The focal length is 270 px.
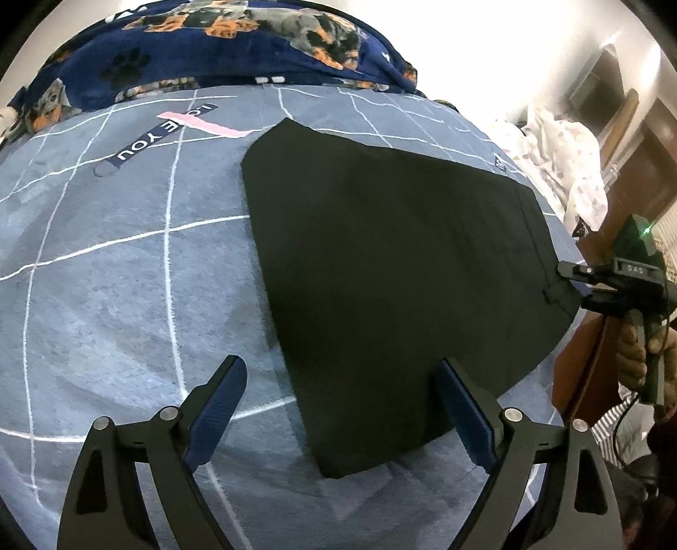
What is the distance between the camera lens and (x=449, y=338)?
138 millimetres

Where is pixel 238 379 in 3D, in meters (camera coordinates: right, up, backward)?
(-0.043, -0.044, -0.101)

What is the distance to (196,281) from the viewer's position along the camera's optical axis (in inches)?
5.77

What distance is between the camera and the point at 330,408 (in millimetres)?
115

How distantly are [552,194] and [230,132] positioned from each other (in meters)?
1.03

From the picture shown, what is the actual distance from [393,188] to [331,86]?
0.35 m

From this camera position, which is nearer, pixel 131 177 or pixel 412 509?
pixel 412 509

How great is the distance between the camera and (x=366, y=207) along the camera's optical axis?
168mm

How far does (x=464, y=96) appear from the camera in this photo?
0.71 metres

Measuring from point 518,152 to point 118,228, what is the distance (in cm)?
112.8

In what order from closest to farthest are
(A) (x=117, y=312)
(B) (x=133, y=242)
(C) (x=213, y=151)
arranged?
(A) (x=117, y=312)
(B) (x=133, y=242)
(C) (x=213, y=151)

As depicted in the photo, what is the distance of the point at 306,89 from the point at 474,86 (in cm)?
73.1

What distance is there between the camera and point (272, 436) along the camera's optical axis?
114 millimetres

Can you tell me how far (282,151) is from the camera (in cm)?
19.3

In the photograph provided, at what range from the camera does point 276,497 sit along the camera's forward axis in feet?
0.30

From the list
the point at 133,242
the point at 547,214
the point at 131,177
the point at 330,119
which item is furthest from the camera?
the point at 547,214

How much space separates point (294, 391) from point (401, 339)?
6.1 cm

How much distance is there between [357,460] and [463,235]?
0.17 meters

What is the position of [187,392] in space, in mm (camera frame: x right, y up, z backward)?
(-79, -60, -112)

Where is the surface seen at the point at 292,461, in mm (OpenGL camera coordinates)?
(-23, -93, -108)

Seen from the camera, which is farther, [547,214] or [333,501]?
[547,214]

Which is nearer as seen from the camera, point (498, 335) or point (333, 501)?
point (333, 501)

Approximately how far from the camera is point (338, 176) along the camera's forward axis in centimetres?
17.5
